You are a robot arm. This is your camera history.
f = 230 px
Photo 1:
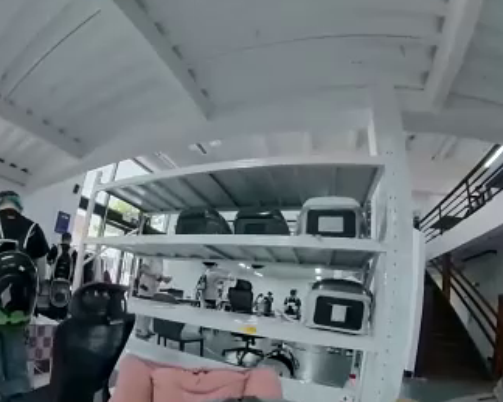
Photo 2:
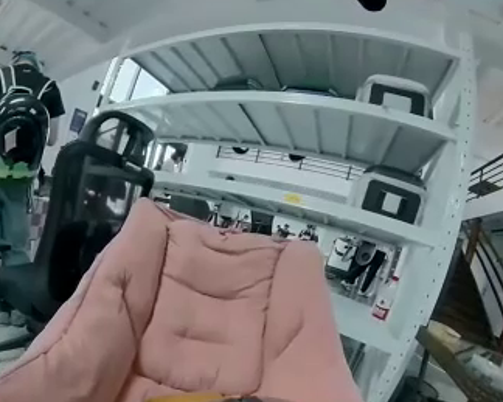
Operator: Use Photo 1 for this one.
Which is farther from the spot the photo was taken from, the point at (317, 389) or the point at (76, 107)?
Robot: the point at (76, 107)
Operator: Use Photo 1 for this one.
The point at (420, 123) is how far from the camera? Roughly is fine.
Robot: 1.7 m
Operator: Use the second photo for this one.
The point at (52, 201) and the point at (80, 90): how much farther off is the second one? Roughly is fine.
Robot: 3.2 m
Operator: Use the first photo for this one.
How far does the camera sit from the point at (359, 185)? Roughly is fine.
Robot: 1.3 m
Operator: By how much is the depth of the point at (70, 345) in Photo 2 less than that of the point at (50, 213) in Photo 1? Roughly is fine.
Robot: 3.4 m
